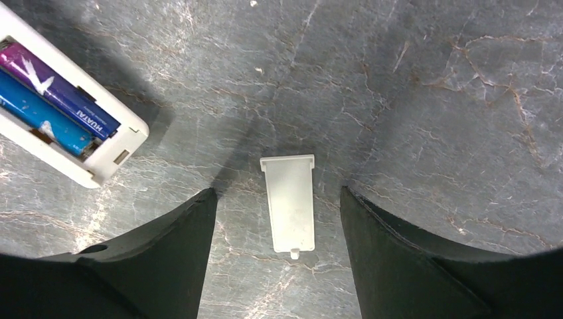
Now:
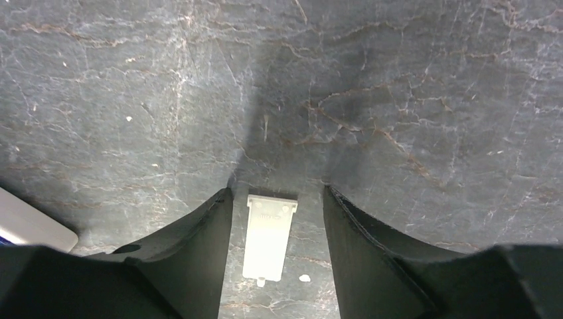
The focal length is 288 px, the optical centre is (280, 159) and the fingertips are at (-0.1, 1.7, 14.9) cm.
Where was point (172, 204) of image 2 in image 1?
[258, 123]
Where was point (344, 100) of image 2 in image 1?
[494, 46]
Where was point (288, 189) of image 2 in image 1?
[392, 135]
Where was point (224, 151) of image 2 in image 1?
[344, 73]
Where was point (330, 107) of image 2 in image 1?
[476, 50]
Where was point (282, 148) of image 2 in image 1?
[407, 85]
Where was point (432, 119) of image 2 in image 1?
out of view
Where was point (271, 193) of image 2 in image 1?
[371, 136]
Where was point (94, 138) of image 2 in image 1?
[200, 17]
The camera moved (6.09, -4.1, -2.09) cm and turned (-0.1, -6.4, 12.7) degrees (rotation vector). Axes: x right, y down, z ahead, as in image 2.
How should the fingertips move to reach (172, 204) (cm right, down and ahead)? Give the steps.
Match in image 1: (258, 123)
Lens distortion: small
Without the rotation = (258, 123) rotated by (0.1, 6.4, -12.7) degrees = (283, 125)
Disparity in x = 283 − 172 = 111 px
Pixels from centre = 283 − 280 = 3 px
Depth = (focal length × move right − pixels from centre × move ahead) ÷ disparity = (288 × 6.09 − 3 × (-2.09)) ÷ 111 = (1753.92 − (-6.27)) ÷ 111 = 1760.19 ÷ 111 = 15.9 cm
Right of the camera = (x − centre x) × depth ÷ focal length = (172 − 280) × 15.9 ÷ 288 = -6.0 cm
Down from the camera = (y − centre y) × depth ÷ focal length = (204 − 159) × 15.9 ÷ 288 = 2.5 cm
From the fingertips = (right, down, depth) − fingertips = (-6.0, 2.5, 15.9) − (-0.1, 1.7, 14.9) = (-5.9, 0.8, 1.0) cm
Is that point where the fingertips would close? no
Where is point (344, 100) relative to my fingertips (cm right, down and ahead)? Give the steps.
Match in image 1: (494, 46)
Lens distortion: small
Without the rotation = (494, 46) rotated by (0.1, 6.4, -12.7) degrees = (514, -17)
Disparity in x = 514 − 344 = 170 px
Pixels from centre = 514 − 280 = 234 px
Depth = (focal length × move right − pixels from centre × move ahead) ÷ disparity = (288 × 6.09 − 234 × (-2.09)) ÷ 170 = (1753.92 − (-489.06)) ÷ 170 = 2242.98 ÷ 170 = 13.2 cm
Right of the camera = (x − centre x) × depth ÷ focal length = (344 − 280) × 13.2 ÷ 288 = 2.9 cm
Down from the camera = (y − centre y) × depth ÷ focal length = (100 − 159) × 13.2 ÷ 288 = -2.7 cm
From the fingertips = (right, down, depth) − fingertips = (2.9, -2.7, 13.2) − (-0.1, 1.7, 14.9) = (3.0, -4.4, -1.7) cm
Is that point where the fingertips would close? no
